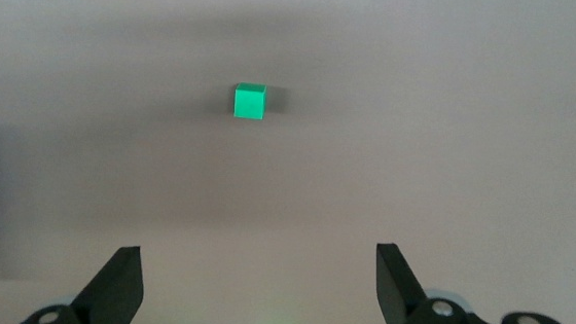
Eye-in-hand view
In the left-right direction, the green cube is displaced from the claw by 1 inch left.
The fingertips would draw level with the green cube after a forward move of 13 inches.
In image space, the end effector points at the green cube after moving up.
